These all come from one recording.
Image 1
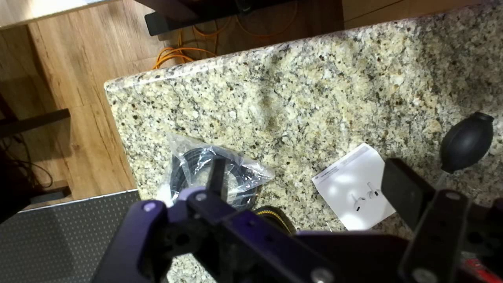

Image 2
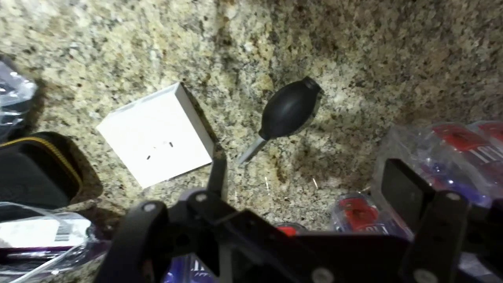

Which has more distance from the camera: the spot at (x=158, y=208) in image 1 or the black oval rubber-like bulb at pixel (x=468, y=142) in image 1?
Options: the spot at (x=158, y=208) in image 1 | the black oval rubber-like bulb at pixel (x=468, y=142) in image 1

the black oval rubber-like bulb at pixel (x=468, y=142) in image 1

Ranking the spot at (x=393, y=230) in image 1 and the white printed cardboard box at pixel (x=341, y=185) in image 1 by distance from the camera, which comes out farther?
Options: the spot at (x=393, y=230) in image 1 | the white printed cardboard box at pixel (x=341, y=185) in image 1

the spot at (x=393, y=230) in image 1

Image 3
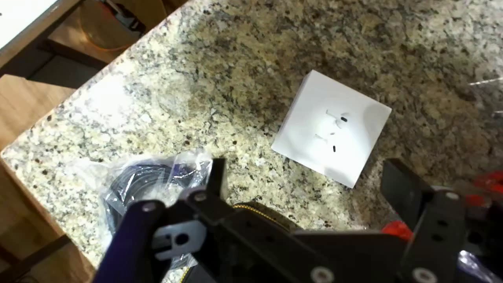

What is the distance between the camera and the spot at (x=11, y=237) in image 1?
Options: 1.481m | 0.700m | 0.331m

1.481m

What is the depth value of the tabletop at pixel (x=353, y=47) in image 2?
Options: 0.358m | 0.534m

0.358m

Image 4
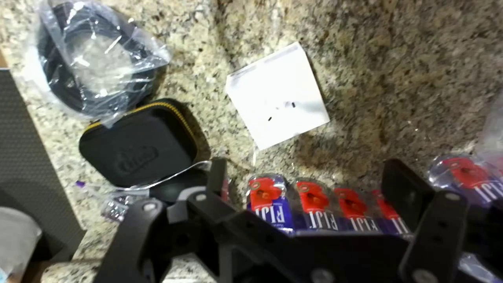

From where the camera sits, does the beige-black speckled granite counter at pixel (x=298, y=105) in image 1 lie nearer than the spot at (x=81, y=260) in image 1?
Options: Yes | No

Yes

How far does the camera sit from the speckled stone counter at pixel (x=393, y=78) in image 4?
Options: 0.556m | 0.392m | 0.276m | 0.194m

0.392m

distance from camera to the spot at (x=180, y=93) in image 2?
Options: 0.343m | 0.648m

0.343m

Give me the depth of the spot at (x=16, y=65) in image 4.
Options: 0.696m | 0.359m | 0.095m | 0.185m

0.359m

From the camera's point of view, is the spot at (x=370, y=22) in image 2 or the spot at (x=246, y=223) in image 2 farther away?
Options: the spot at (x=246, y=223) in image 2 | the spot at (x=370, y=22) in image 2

the spot at (x=370, y=22) in image 2

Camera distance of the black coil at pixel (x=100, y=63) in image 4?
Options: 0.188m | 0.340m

0.340m

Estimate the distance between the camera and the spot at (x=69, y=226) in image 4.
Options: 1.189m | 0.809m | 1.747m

1.747m

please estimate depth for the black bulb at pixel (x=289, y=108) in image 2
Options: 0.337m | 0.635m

0.337m

